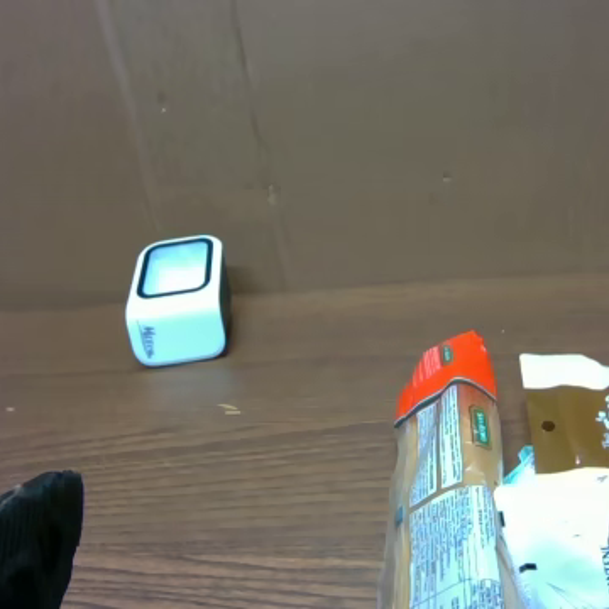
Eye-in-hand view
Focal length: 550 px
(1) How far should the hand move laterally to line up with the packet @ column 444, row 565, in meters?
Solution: Looks like 0.040 m right.
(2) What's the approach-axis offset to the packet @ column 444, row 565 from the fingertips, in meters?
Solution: Close to 0.086 m.
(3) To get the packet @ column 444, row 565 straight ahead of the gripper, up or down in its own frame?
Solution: Move the gripper down.
